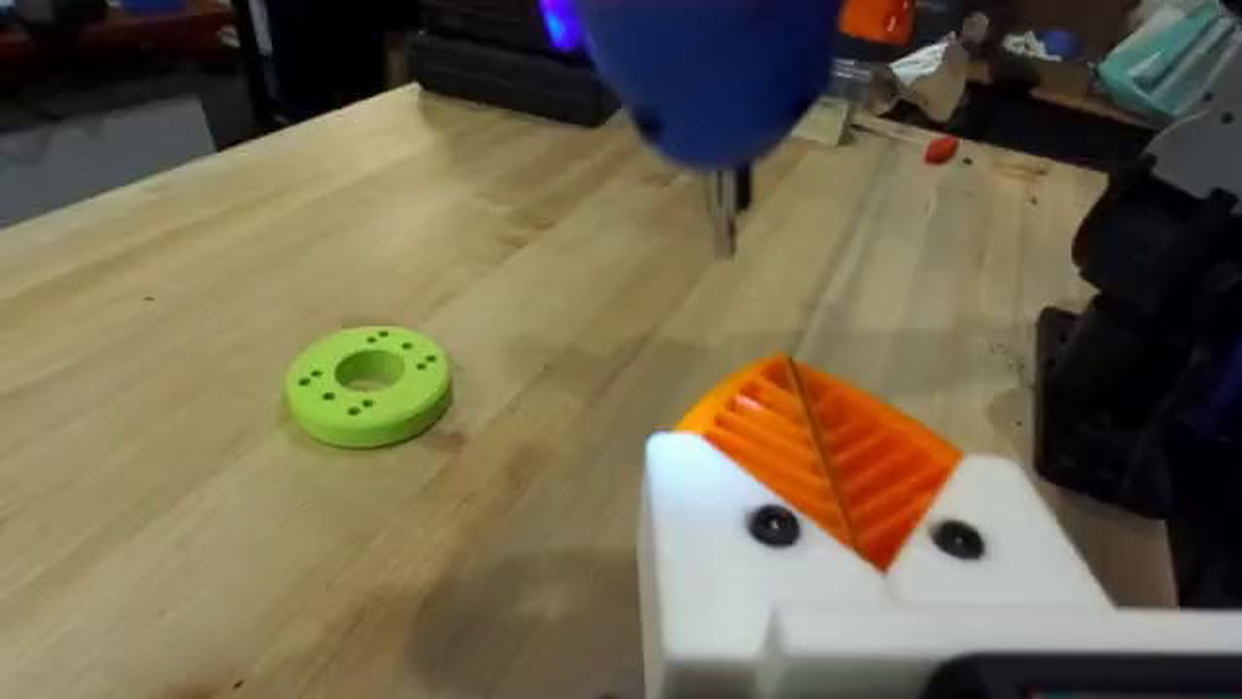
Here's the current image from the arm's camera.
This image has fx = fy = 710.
Would a ruler show the green disc located at (369, 385) as wider than 3cm?
Yep.
